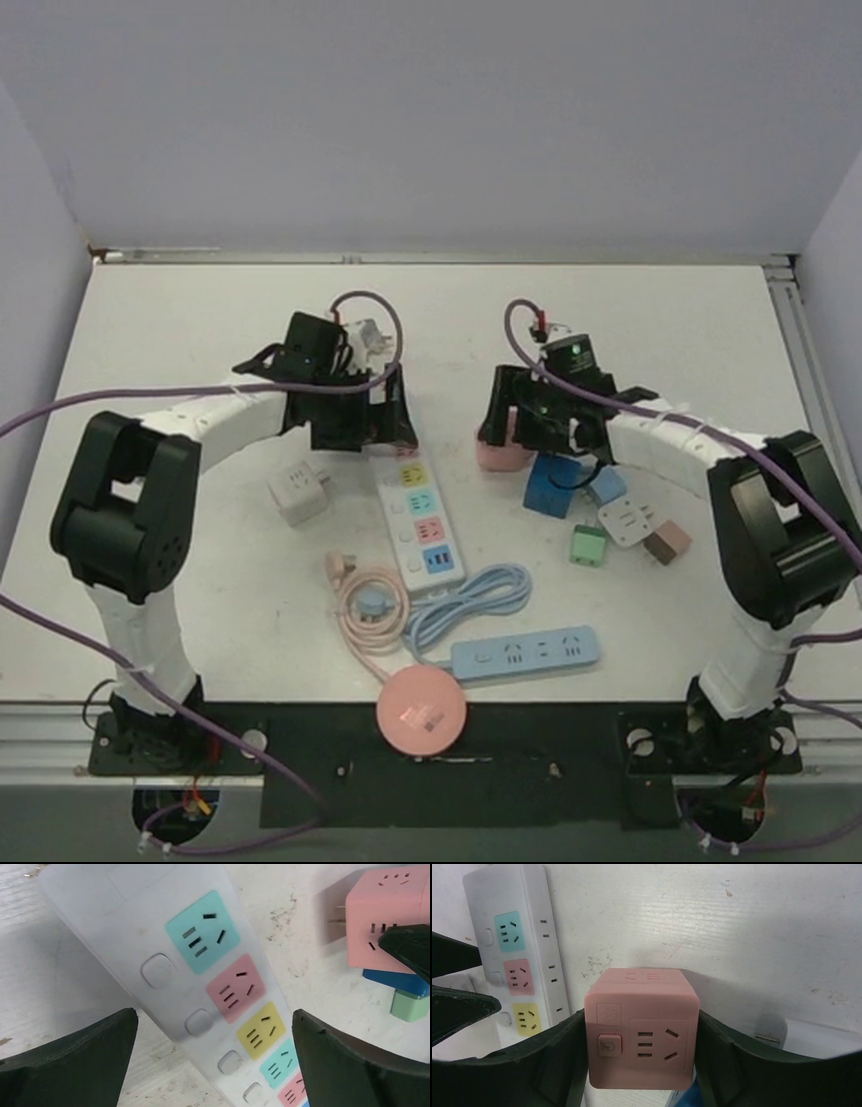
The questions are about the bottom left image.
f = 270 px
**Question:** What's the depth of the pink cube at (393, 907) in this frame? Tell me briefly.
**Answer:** It's about 0.167 m away.

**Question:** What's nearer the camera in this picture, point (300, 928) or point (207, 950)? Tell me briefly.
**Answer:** Point (207, 950), by the look of it.

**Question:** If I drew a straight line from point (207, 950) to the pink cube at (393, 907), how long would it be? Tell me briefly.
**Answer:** 0.126 m or so.

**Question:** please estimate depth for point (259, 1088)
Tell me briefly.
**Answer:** The depth is 0.201 m.

